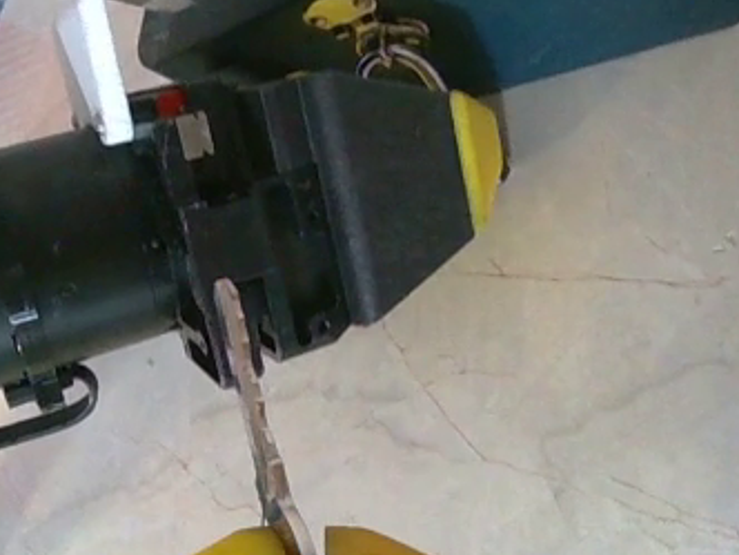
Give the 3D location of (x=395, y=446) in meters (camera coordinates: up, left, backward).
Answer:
(-0.049, -0.007, -0.258)

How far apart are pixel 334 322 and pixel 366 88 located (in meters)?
0.05

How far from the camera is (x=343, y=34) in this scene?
0.24 metres

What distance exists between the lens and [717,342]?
203mm

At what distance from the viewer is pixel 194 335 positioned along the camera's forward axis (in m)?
0.20

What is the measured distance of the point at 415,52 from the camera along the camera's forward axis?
0.779ft

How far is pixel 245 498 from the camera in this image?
0.30 meters

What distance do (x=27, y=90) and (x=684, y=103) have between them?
1.479 ft

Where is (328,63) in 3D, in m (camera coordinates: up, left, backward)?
(0.062, 0.012, -0.254)

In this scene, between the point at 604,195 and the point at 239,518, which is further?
the point at 239,518

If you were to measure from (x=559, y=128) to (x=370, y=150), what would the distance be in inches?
3.05

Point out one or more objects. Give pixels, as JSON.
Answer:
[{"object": "thin silvery key", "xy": [259, 429]}]

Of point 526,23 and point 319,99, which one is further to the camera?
point 526,23

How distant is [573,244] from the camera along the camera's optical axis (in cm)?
23.6

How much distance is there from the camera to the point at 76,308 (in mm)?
187

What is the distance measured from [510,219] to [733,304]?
0.224 feet

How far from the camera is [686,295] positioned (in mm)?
211

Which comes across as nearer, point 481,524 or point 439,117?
point 439,117
